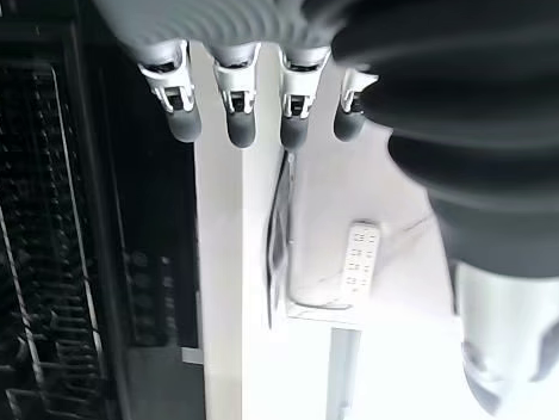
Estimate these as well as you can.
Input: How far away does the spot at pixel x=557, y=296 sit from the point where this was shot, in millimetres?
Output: 172 mm.
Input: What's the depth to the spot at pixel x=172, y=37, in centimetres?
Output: 8.4 cm.
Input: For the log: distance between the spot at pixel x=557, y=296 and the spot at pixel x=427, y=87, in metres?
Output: 0.164 m.
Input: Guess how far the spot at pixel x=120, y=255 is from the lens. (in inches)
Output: 15.9 in.
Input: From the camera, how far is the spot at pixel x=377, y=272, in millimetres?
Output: 938 mm.
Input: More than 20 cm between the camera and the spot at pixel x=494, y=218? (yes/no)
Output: No.
